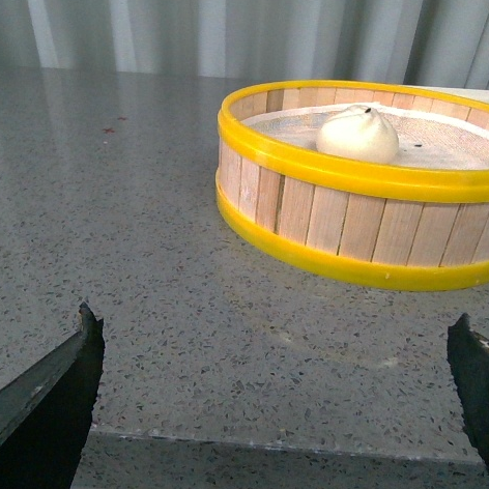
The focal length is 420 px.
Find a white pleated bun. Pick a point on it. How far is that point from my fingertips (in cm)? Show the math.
Where the fingertips would meet: at (271, 338), depth ≈ 10.2 cm
White pleated bun: at (357, 133), depth ≈ 28.0 cm
Ahead = object depth - fingertip depth = 28.0 - 10.2 = 17.8 cm
Right of the fingertips ≈ 7.5 cm
Down from the fingertips ≈ -10.2 cm
Distance = sqrt(ahead^2 + right^2 + down^2) = sqrt(17.8^2 + 7.5^2 + (-10.2)^2) = 21.8 cm
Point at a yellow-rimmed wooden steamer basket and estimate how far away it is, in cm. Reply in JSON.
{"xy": [391, 231], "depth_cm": 20.5}
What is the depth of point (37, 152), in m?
0.376
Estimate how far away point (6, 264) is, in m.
0.228
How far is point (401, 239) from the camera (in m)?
0.206
